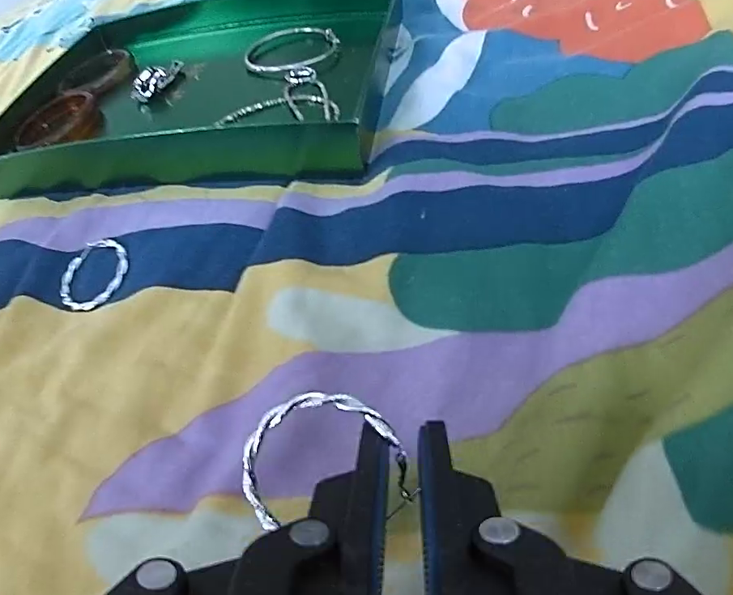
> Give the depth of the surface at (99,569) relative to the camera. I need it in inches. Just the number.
5.1
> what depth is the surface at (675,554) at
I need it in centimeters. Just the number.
8.4
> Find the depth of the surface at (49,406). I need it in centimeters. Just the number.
17.6
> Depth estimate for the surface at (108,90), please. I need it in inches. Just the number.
13.5
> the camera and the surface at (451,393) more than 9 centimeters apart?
yes
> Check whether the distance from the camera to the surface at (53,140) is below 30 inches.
yes
